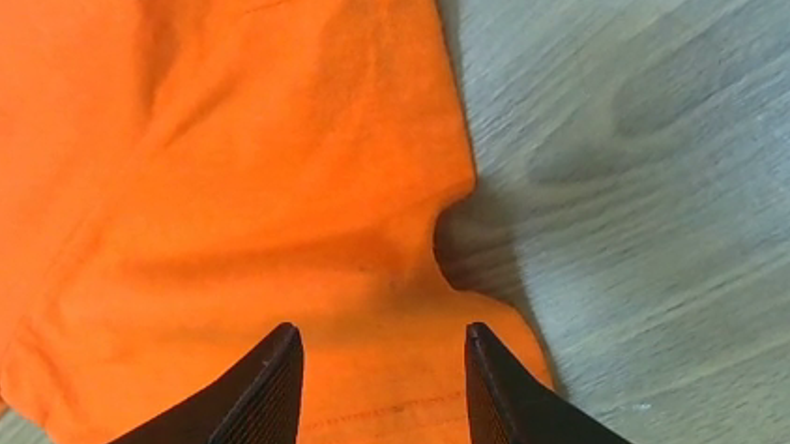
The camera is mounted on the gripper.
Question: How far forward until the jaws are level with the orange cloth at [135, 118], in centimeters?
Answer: 7.7 cm

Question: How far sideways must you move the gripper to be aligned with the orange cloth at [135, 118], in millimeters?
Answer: left: 69 mm

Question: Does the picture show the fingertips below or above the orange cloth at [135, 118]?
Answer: below

